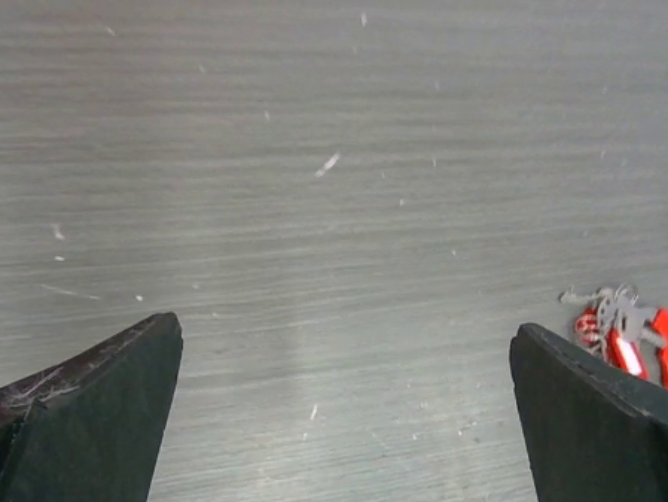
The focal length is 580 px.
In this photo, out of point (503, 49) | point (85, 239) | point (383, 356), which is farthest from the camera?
point (503, 49)

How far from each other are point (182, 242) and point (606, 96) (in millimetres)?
369

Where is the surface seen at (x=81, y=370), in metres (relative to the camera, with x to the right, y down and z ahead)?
(-0.045, 0.021, 0.104)

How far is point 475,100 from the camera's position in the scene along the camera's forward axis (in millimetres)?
460

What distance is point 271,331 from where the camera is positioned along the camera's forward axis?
396 millimetres

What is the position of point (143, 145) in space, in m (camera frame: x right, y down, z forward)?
(-0.129, -0.072, 0.400)

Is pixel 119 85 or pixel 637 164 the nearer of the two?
pixel 119 85

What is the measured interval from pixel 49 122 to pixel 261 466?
10.48 inches

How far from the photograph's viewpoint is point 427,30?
0.46 meters

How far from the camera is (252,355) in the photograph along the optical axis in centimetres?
39.1

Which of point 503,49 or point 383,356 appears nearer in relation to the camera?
point 383,356

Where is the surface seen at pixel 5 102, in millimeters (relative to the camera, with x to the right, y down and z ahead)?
(-215, -97, 387)

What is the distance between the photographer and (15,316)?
1.200 ft

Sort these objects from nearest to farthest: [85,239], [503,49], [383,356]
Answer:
1. [85,239]
2. [383,356]
3. [503,49]

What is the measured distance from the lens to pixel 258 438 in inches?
15.05

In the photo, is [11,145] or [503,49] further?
[503,49]

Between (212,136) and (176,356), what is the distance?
0.29 metres

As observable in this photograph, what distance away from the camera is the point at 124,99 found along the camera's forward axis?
1.323 ft

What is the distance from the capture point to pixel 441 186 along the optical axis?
0.44m

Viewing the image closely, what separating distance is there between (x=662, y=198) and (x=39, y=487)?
51.8cm

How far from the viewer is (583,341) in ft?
1.45

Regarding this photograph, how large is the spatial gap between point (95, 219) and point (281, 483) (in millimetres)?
212

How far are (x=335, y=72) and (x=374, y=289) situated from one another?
165 mm
